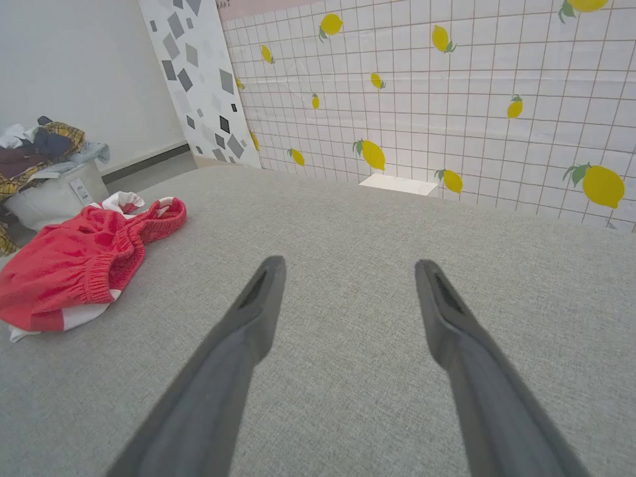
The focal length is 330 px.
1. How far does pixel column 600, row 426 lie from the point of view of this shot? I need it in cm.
15.3
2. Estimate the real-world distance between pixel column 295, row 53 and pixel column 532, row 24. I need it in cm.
59.8
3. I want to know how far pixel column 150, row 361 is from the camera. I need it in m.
0.250
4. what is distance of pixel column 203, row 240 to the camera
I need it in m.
0.378
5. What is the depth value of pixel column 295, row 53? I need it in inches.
36.3
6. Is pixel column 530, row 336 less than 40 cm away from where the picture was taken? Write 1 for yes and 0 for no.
1
